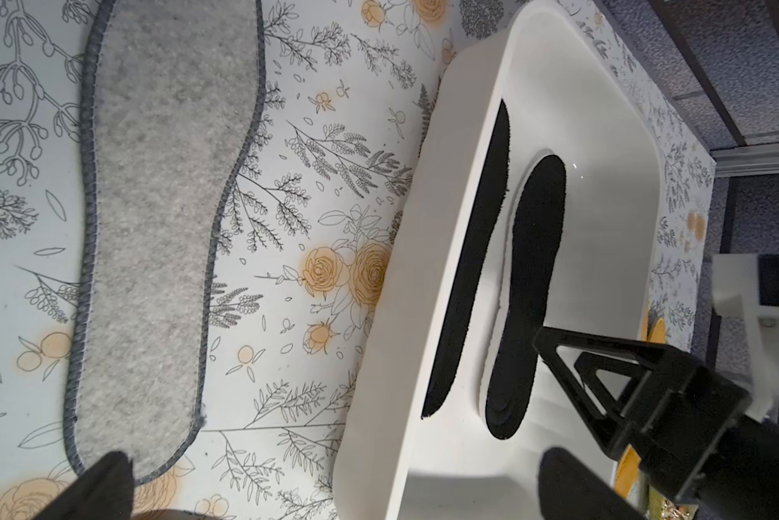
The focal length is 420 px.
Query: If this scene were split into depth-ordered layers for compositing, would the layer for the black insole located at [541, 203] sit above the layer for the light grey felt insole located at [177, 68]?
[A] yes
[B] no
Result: B
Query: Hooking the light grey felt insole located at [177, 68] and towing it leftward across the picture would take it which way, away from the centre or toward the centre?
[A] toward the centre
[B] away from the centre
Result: B
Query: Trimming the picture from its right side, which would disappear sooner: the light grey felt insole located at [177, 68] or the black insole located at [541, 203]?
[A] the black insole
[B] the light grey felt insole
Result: A
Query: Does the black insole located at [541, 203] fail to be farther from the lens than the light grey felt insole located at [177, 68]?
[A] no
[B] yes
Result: A
